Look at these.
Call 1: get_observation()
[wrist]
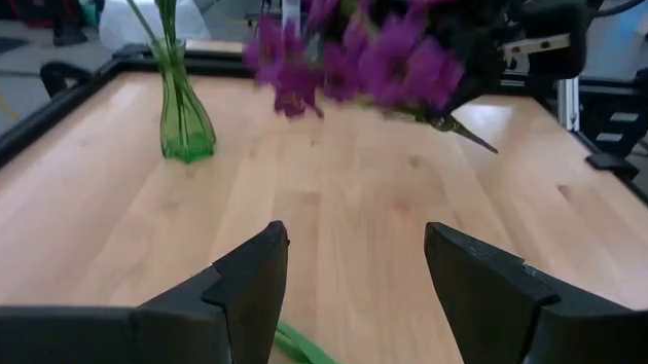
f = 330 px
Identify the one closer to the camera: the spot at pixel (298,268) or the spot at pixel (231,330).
the spot at pixel (231,330)
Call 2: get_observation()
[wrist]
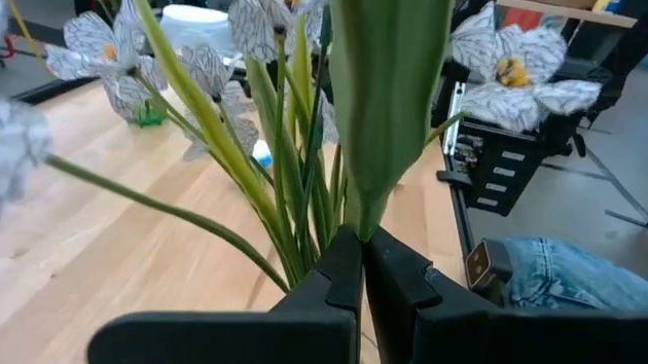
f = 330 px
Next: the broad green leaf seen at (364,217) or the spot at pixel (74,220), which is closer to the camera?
the broad green leaf seen at (364,217)
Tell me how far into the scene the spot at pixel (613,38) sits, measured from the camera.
217.2 cm
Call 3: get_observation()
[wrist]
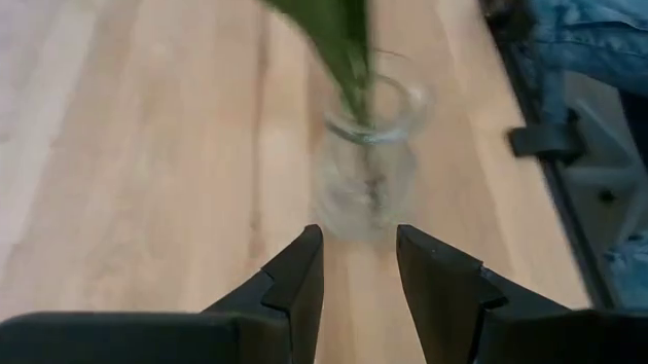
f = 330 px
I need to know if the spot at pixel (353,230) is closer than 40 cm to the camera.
yes
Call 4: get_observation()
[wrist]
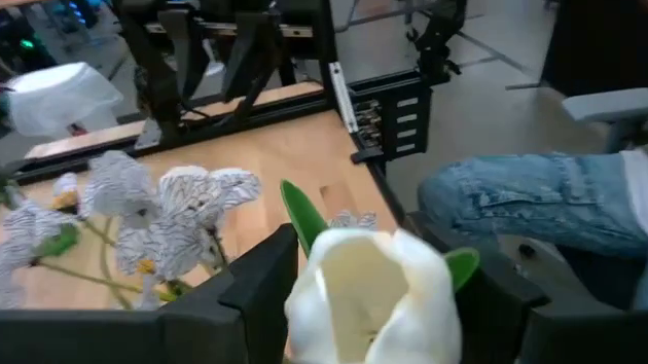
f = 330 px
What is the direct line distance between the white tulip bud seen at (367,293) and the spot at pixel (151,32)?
36.2 cm
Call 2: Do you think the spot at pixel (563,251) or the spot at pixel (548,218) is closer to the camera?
the spot at pixel (563,251)
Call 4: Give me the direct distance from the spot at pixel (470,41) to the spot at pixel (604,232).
300.4 cm
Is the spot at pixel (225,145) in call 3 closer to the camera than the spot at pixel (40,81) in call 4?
yes
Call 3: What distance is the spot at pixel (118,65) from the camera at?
34.8 cm
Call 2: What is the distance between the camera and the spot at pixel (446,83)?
68.8 cm
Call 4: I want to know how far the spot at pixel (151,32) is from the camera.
33.3 cm
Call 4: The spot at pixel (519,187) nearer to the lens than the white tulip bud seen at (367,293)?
no
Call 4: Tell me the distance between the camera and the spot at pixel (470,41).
314.1 cm
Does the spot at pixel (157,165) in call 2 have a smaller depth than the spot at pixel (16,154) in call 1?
no
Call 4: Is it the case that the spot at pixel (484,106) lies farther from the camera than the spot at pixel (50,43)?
no
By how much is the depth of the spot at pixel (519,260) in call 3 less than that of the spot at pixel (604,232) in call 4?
39.9 cm
